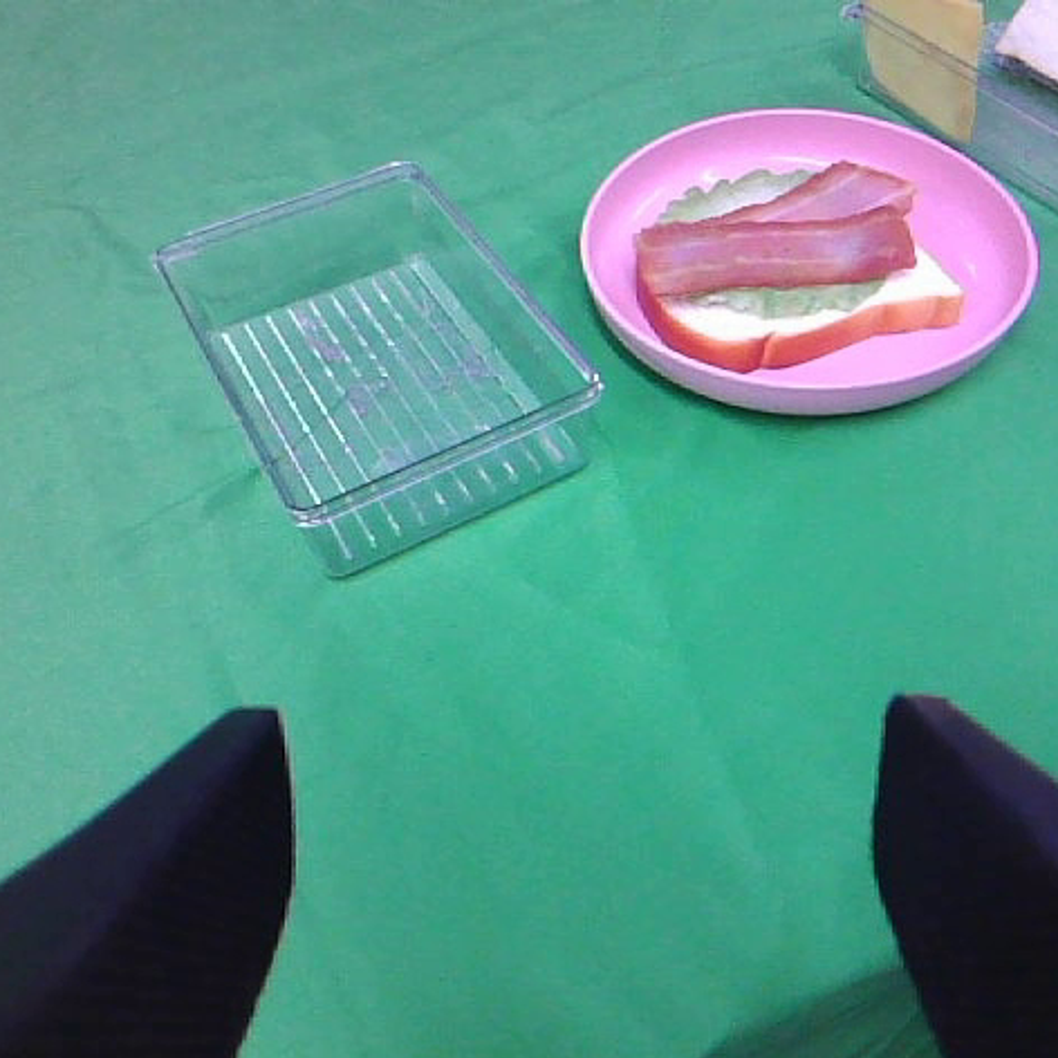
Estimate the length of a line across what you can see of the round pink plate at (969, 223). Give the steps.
Physical size ≈ 20.7 cm
Edge pixels: (583, 262), (1036, 262)
Apparent size = 1036 - 583 = 453 px
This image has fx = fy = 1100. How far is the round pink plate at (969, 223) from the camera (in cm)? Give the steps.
Depth = focal length × physical size / apparent size = 1100 × 20.7 / 453 = 50.3 cm
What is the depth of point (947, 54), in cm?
59.1
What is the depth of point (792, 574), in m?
0.43
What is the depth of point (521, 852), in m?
0.37
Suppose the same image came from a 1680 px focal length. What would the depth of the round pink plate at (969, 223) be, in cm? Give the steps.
Depth = focal length × physical size / apparent size = 1680 × 20.7 / 453 = 76.8 cm
